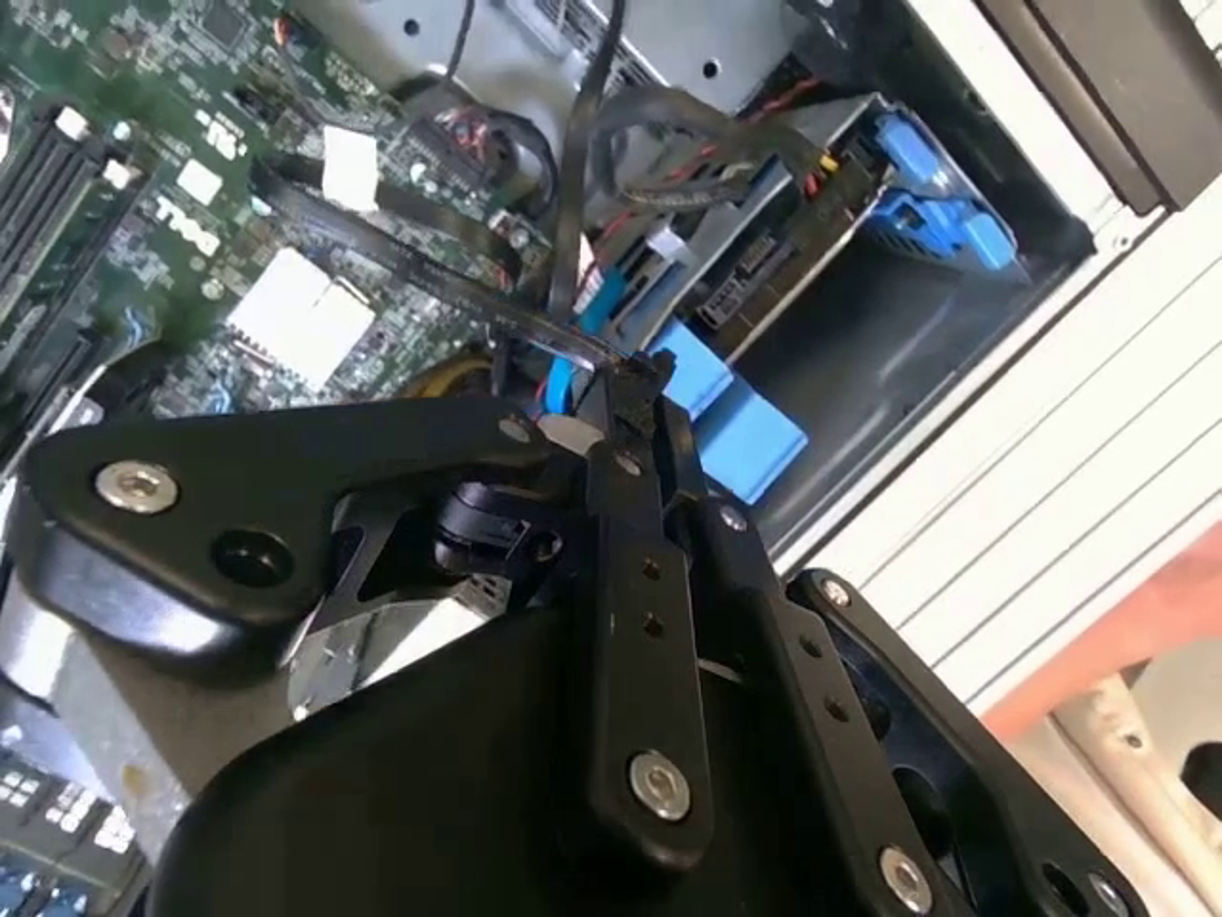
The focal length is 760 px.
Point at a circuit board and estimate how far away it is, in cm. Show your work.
Position in the image: (184, 86)
Edge pixels: (97, 333), (344, 60)
Size in pixels = sqrt((344 - 97)**2 + (333 - 60)**2) = 368 px
Physical size ~ 14.9 cm
Depth = focal length * physical size / size in pixels = 760 * 14.9 / 368 = 30.8 cm
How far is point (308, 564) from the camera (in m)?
0.07
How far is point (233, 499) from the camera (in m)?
0.07
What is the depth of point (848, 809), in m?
0.07
